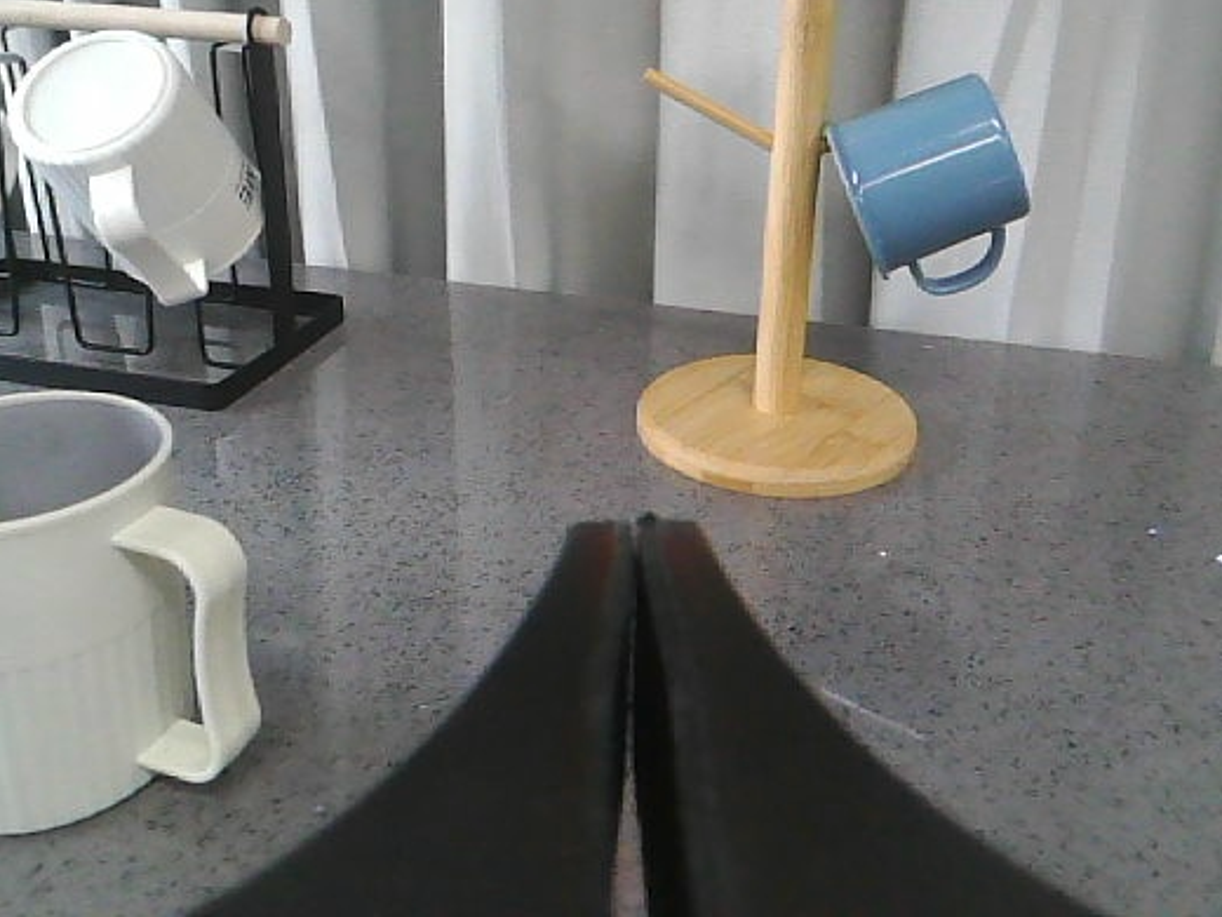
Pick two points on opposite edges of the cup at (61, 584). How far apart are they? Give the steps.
Physical span ≈ 12.1 cm
Edge pixels: (45, 394), (81, 815)
Apparent span = √((81 − 45)² + (815 − 394)²) = 423 px
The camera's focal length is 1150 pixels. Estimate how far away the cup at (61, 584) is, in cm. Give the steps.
Distance from the camera = focal length × physical span / apparent span = 1150 × 12.1 / 423 = 32.9 cm
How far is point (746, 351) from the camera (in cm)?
64.8
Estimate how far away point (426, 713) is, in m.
0.369
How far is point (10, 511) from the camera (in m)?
0.355
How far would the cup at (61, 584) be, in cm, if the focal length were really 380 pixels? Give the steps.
Distance from the camera = focal length × physical span / apparent span = 380 × 12.1 / 423 = 10.9 cm
